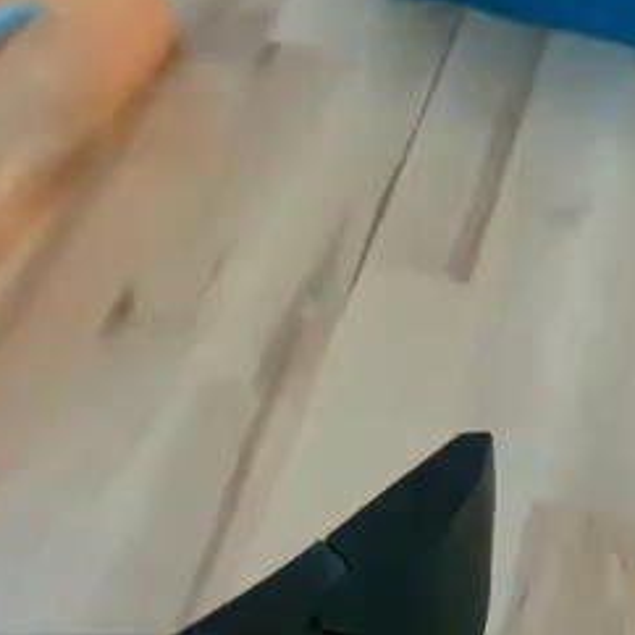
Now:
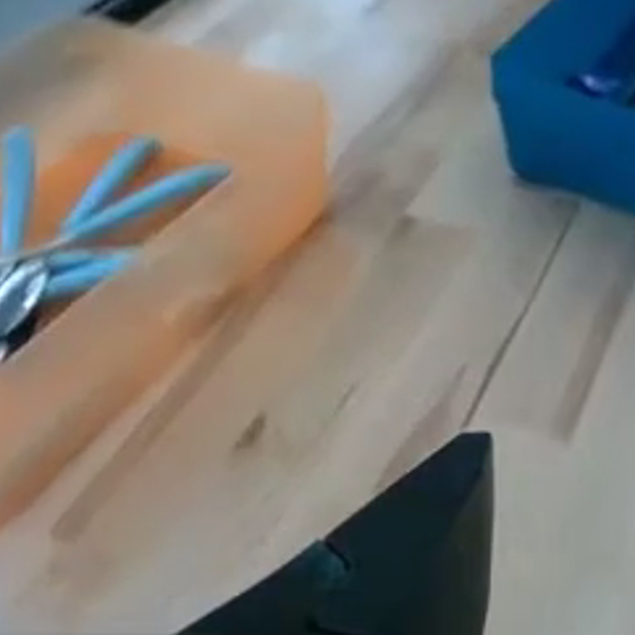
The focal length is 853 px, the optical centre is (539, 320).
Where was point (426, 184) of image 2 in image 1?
[288, 1]
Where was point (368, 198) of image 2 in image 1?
[223, 21]
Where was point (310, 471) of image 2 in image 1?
[192, 343]
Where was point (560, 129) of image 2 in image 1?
out of view
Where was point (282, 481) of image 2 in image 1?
[161, 358]
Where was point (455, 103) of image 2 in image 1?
out of view
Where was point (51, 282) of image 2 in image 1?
out of view
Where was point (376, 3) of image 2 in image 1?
out of view
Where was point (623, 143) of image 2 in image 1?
out of view
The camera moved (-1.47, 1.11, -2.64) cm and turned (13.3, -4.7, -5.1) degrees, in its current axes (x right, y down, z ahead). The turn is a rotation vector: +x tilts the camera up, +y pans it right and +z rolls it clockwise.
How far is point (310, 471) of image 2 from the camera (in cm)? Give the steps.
Same point in image 1: (192, 343)
Lens distortion: small
With the camera's turn undone = (192, 343) rotated by (-13.3, 4.7, 5.1) degrees = (253, 514)
Shift in x = 253 − 310 = -57 px
Pixels from centre = 253 − 539 = -286 px
Depth = (focal length × move right − pixels from centre × move ahead) ÷ shift = (853 × (-1.47) − (-286) × (-2.64)) ÷ (-57) = (-1253.91 − 755.04) ÷ (-57) = -2008.95 ÷ (-57) = 35.2 cm
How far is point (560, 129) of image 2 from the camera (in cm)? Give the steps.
Same point in image 1: out of view, so can't triangulate
Depth ≈ 44.0 cm
